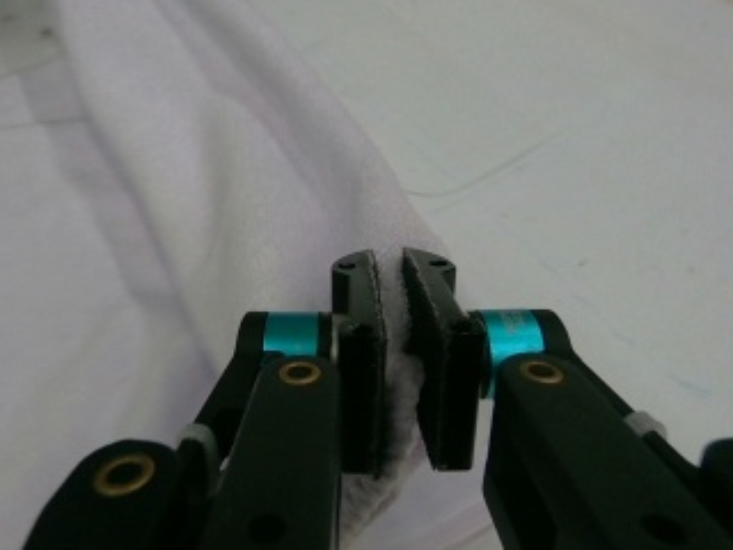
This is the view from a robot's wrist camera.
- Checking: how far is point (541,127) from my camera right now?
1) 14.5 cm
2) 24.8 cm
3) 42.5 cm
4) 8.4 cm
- 2
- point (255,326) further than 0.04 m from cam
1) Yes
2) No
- 1
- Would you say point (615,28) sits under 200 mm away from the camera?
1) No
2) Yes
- 1
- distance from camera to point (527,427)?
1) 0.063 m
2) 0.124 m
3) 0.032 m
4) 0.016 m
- 1
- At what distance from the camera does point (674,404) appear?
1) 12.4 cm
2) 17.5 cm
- 2
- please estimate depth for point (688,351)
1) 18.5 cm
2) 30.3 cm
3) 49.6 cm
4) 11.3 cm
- 1
